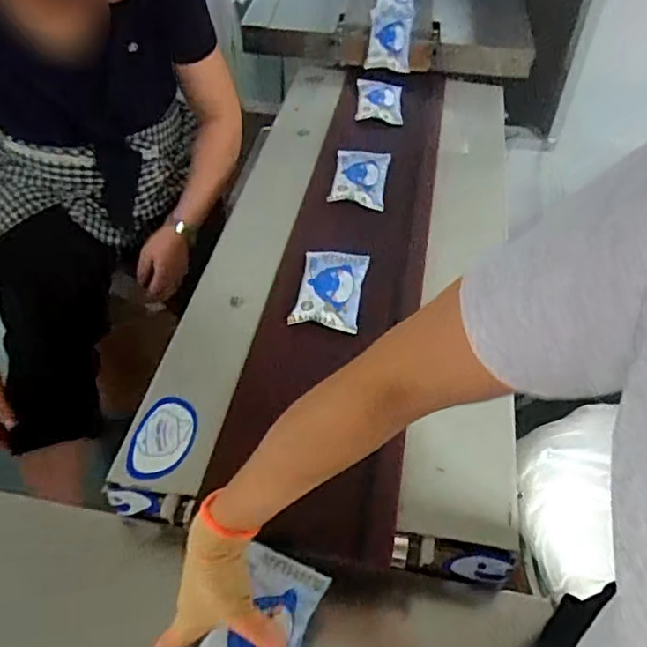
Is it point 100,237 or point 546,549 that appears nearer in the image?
point 546,549

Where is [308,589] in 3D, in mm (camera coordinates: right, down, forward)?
(-13, 243, 544)

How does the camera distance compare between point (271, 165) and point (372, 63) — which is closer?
point (271, 165)

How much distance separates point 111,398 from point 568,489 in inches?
35.29

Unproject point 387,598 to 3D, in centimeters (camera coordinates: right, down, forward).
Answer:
(7.4, 31.8, 68.3)

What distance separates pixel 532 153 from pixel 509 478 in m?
0.864

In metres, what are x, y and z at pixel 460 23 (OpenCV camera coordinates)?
(0.279, -0.608, 1.219)

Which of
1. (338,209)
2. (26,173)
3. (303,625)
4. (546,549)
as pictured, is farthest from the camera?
(26,173)

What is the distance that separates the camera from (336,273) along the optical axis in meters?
0.806

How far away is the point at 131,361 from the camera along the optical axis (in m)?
1.263

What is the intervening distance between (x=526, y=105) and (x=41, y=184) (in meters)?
0.951

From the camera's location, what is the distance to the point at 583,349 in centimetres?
25.3

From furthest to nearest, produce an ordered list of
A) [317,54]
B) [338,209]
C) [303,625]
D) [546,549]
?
[317,54], [338,209], [546,549], [303,625]

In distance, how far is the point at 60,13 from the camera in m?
0.881

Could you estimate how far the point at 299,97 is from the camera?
1.138 m

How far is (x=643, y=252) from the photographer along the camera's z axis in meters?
0.218

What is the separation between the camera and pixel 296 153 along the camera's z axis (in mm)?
1053

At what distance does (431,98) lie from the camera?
1.167 m

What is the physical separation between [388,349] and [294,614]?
0.280 m

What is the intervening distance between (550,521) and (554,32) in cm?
102.6

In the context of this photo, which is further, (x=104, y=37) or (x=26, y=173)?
(x=26, y=173)

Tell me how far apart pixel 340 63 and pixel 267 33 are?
0.516 ft

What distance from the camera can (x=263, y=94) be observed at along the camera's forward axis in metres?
1.333
